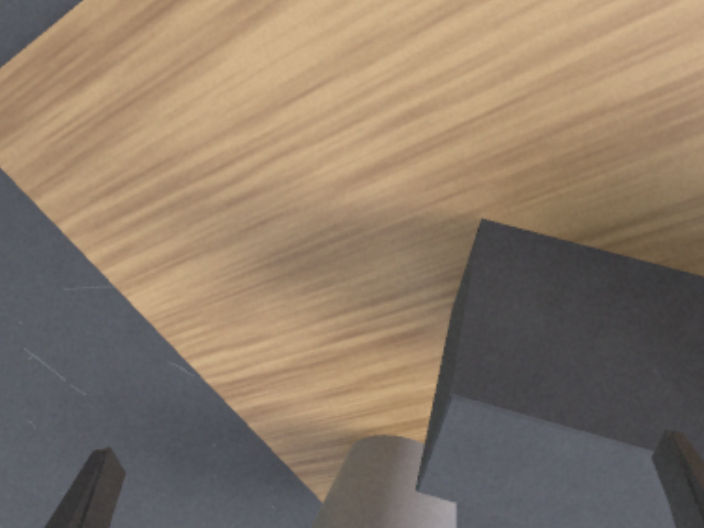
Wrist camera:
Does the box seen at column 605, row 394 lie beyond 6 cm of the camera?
yes
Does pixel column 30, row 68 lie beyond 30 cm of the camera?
no
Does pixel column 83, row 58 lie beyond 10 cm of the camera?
yes
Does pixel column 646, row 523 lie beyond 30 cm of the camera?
no
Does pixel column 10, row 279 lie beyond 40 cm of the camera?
no
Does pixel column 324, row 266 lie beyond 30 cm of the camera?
no
